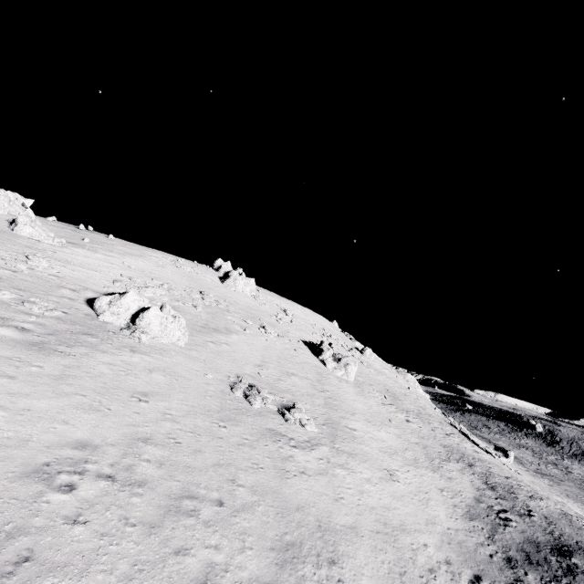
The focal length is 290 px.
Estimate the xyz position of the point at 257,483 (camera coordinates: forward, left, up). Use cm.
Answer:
(1332, 156, -872)

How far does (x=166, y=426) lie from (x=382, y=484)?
45.1 ft

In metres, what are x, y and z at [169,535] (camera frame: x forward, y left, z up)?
(9.27, 3.89, -7.72)

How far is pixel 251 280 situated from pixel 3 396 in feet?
138

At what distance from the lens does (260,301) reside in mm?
51219

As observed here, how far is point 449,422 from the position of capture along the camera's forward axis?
44.4m

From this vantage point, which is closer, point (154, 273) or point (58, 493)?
point (58, 493)

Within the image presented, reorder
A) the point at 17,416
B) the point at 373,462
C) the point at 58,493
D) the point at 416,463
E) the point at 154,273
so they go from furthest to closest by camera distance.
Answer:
the point at 154,273 → the point at 416,463 → the point at 373,462 → the point at 17,416 → the point at 58,493

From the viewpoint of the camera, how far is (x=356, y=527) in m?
13.6

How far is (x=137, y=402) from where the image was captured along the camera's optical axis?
14750 millimetres

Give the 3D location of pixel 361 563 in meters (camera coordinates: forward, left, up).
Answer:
(11.75, -2.81, -10.92)

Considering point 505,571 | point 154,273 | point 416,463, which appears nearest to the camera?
point 505,571

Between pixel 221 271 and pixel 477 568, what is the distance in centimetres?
4844

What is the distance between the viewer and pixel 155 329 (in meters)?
22.2

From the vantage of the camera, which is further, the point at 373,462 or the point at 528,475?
the point at 528,475

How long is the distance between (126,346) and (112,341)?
0.87m

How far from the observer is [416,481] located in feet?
68.7

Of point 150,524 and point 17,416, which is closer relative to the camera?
point 150,524

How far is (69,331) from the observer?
1814cm

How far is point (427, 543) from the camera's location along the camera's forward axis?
1494cm

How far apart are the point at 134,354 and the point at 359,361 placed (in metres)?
42.8

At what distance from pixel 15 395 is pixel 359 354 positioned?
56885mm

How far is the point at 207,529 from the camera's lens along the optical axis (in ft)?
33.0
